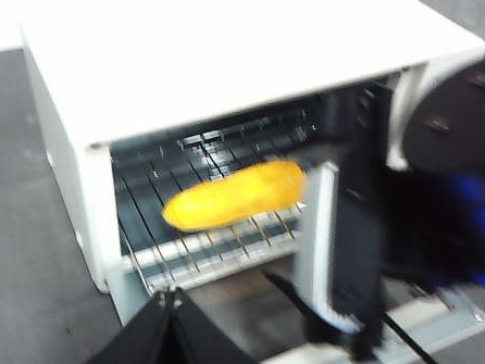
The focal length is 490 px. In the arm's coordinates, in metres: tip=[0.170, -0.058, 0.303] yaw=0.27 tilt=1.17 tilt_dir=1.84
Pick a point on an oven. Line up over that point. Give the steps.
Oven: at (227, 39)
Going straight down, the gripper lands: below the picture
Error right in the picture ≈ 0.047 m
Error up in the picture ≈ 0.316 m
Picture right, in the arm's axes = (cos(yaw), sin(yaw)) = (cos(0.27), sin(0.27)) = (0.964, 0.267)
Picture up, in the arm's axes = (-sin(yaw), cos(yaw)) = (-0.267, 0.964)
Move = error right × picture right + error up × picture up = 0.047 × (0.964, 0.267) + 0.316 × (-0.267, 0.964) = (-0.039, 0.317) m
Goal = tip + move = (0.170, -0.058) + (-0.039, 0.317) = (0.131, 0.259) m
Distance to move = √((-0.039)² + 0.317²) = 0.319 m
Lined up before moving (within 0.02 m)? 0.319 ≥ 0.02, so no
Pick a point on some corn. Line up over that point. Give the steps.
Corn: at (234, 195)
Going straight down, the gripper lands: below the picture
Error right in the picture ≈ 0.055 m
Error up in the picture ≈ 0.242 m
Picture right, in the arm's axes = (cos(yaw), sin(yaw)) = (cos(0.27), sin(0.27)) = (0.964, 0.267)
Picture up, in the arm's axes = (-sin(yaw), cos(yaw)) = (-0.267, 0.964)
Move = error right × picture right + error up × picture up = 0.055 × (0.964, 0.267) + 0.242 × (-0.267, 0.964) = (-0.012, 0.248) m
Goal = tip + move = (0.170, -0.058) + (-0.012, 0.248) = (0.158, 0.190) m
Distance to move = √((-0.012)² + 0.248²) = 0.248 m
Lined up before moving (within 0.02 m)? 0.248 ≥ 0.02, so no
